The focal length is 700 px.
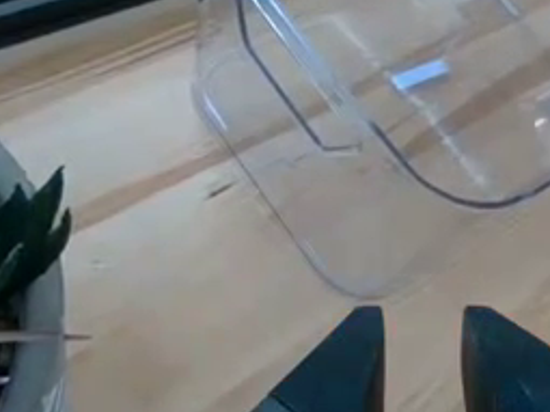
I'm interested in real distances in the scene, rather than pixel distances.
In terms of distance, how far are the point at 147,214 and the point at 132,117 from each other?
1.99 inches

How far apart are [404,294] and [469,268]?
1.58 inches

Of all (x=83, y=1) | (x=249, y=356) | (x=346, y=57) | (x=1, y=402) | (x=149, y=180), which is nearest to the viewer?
(x=1, y=402)

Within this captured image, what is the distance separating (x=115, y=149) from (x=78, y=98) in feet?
0.102

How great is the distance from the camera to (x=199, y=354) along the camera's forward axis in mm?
285

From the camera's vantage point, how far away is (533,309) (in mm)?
333

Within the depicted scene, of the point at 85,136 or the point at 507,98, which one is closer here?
the point at 85,136

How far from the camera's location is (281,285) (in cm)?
30.8

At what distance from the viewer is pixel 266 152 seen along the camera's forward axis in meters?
0.341

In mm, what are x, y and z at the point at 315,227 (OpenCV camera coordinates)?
(20, 10, 326)

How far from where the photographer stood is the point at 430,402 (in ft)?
0.973

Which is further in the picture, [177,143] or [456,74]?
[456,74]

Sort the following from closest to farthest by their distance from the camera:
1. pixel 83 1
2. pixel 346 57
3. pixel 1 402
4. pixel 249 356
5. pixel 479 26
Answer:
pixel 1 402
pixel 249 356
pixel 83 1
pixel 346 57
pixel 479 26

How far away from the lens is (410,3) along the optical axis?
0.421m

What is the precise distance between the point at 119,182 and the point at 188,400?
0.328 ft

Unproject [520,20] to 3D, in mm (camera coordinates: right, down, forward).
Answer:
(160, -121, 441)

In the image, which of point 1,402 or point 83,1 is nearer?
point 1,402

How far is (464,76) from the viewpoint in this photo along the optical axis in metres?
0.402

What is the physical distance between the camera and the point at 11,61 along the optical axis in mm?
332

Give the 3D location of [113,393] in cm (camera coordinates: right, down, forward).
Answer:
(-6.0, 7.0, 26.9)

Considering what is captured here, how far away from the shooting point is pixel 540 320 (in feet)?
1.084

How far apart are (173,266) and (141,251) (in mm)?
15

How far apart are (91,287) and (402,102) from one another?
190 millimetres
